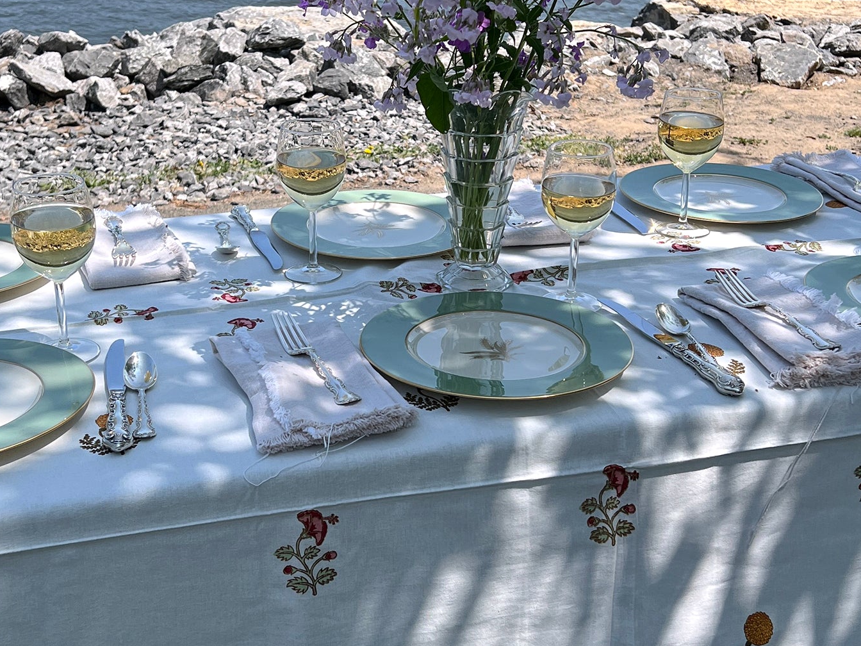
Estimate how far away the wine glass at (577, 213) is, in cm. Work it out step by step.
Edge pixels: (586, 140), (564, 300)
Actual size across the line of sight ≈ 26.1 cm
Size in the image = √((586 - 564)² + (300 - 140)²) = 162 px
Focal length ≈ 1180 px
Distance = focal length · actual size / size in the image = 1180 · 26.1 / 162 = 190.1 cm
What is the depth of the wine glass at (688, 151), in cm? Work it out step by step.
Edge pixels: (690, 88), (690, 237)
Actual size across the line of sight ≈ 28.7 cm
Size in the image = 237 - 88 = 149 px
Distance = focal length · actual size / size in the image = 1180 · 28.7 / 149 = 227.3 cm
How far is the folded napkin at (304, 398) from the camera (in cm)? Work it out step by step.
Edge pixels: (256, 447), (413, 409)
Actual size across the line of sight ≈ 22.9 cm
Size in the image = √((413 - 256)² + (447 - 409)²) = 162 px
Distance = focal length · actual size / size in the image = 1180 · 22.9 / 162 = 166.8 cm
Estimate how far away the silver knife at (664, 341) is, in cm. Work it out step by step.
Edge pixels: (604, 297), (741, 394)
Actual size across the line of sight ≈ 25.7 cm
Size in the image = √((741 - 604)² + (394 - 297)²) = 168 px
Distance = focal length · actual size / size in the image = 1180 · 25.7 / 168 = 180.5 cm
